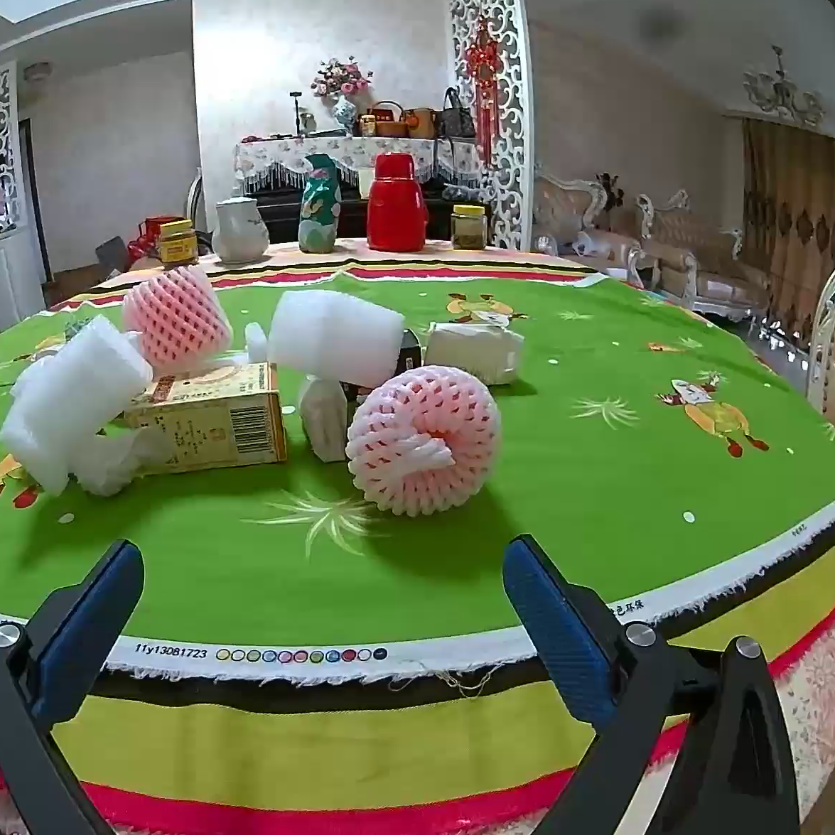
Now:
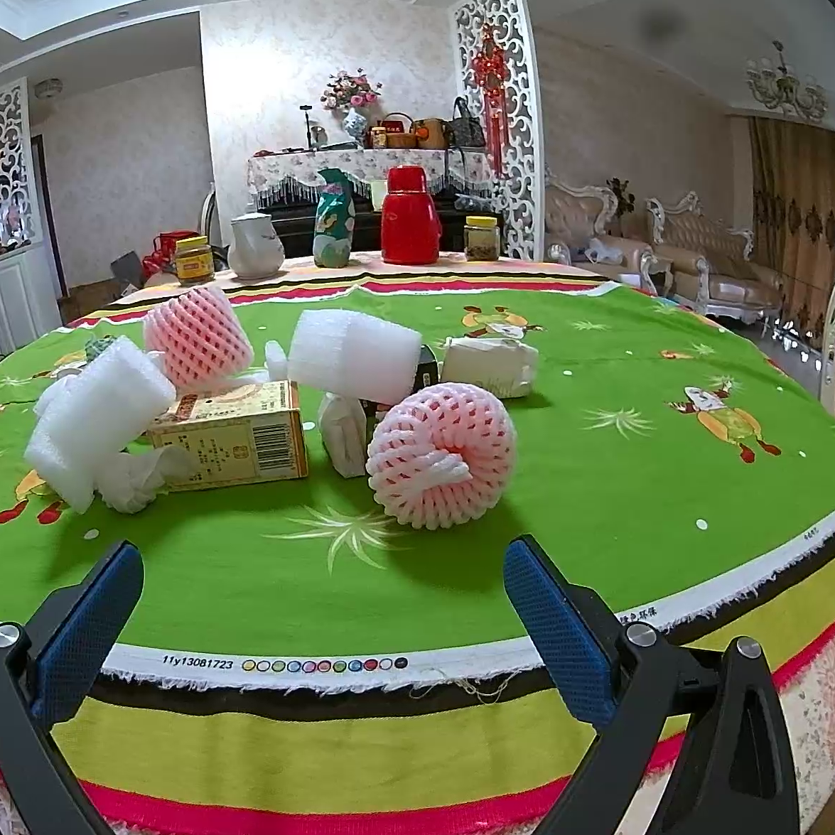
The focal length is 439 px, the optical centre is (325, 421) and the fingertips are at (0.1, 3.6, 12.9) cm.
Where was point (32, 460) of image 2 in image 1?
[7, 443]
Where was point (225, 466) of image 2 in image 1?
[202, 449]
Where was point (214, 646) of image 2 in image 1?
[187, 634]
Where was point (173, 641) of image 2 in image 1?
[146, 628]
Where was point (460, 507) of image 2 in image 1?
[441, 494]
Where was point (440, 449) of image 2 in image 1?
[422, 433]
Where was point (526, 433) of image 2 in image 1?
[510, 420]
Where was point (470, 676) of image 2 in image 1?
[451, 669]
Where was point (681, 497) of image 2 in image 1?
[667, 488]
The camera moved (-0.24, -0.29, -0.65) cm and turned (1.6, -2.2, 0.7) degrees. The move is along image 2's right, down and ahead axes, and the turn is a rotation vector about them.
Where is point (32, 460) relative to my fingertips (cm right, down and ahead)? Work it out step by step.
Same point in image 1: (7, 443)
Lens distortion: too large to triangulate
Depth ≈ 22.0 cm
Right of the camera ≈ -17.6 cm
Down from the camera ≈ 2.3 cm
From the fingertips = (right, down, depth) - fingertips = (-17.6, 2.3, 22.0) - (0.1, 3.6, 12.9) = (-17.7, -1.3, 9.1) cm
Between the fingers? no
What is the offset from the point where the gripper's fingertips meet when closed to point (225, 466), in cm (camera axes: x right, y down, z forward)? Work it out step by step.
Same point in image 1: (202, 449)
Lens distortion: small
Without the rotation = (202, 449) rotated by (-1.6, 2.2, -0.7) degrees = (220, 462)
Disparity in x = 220 - 225 = -5 px, too small to triangulate
Depth ≈ 28.1 cm
Right of the camera = (x - centre x) · depth / focal length = (225 - 325) · 28.1 / 439 = -6.4 cm
Down from the camera = (y - centre y) · depth / focal length = (466 - 421) · 28.1 / 439 = 2.9 cm
From the fingertips = (right, down, depth) - fingertips = (-6.4, 2.9, 28.1) - (0.1, 3.6, 12.9) = (-6.5, -0.7, 15.2) cm
Between the fingers? no
